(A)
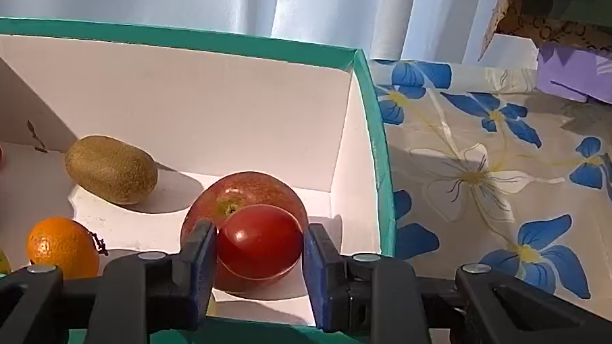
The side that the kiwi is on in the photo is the left.
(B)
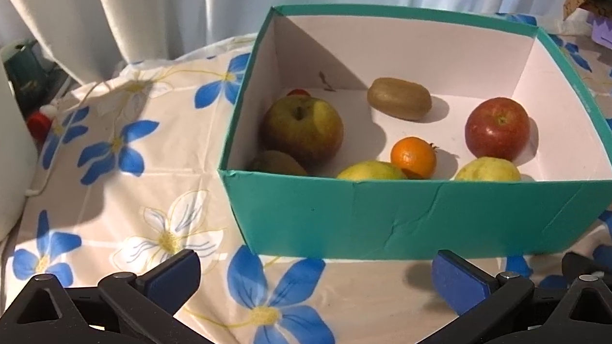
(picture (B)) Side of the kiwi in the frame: right.
